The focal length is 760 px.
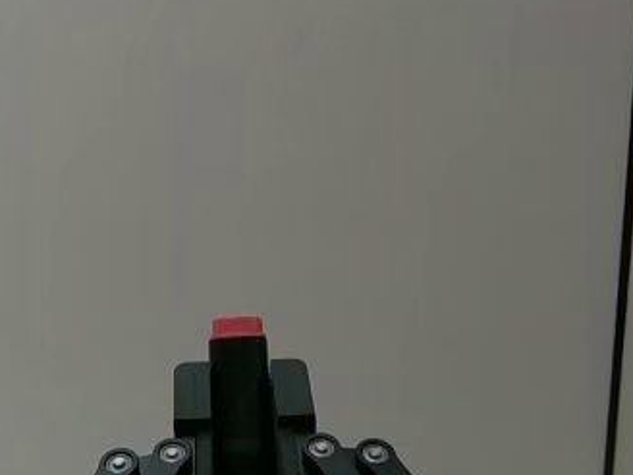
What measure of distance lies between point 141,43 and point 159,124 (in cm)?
3.7

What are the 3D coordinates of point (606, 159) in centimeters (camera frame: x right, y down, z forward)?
(11.3, -3.2, 31.2)

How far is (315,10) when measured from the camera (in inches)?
12.35

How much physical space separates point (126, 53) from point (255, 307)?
0.130 meters

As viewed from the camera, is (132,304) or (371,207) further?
(132,304)

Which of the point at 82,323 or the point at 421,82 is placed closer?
the point at 421,82

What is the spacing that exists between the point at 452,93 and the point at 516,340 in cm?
10.8

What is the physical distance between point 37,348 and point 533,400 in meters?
0.233

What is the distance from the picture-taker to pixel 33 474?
0.395 m

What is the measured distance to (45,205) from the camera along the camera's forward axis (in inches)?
13.97

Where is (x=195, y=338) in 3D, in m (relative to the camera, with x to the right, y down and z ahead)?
(-0.057, 0.048, 0.362)

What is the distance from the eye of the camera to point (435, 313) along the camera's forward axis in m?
0.341

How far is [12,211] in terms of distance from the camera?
35.8 cm

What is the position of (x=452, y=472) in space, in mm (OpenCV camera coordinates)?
(59, 103, 359)

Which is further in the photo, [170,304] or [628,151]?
[170,304]

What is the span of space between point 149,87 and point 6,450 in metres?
0.209

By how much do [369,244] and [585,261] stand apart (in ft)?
0.284

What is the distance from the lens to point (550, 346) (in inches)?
13.23

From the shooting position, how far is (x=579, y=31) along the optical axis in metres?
0.301

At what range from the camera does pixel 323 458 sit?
0.148m

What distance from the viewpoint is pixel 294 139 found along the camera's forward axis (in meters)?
0.330

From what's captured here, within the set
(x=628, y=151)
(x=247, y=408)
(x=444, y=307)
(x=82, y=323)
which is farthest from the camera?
(x=82, y=323)

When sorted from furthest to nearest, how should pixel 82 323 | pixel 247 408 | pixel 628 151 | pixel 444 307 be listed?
pixel 82 323 → pixel 444 307 → pixel 628 151 → pixel 247 408
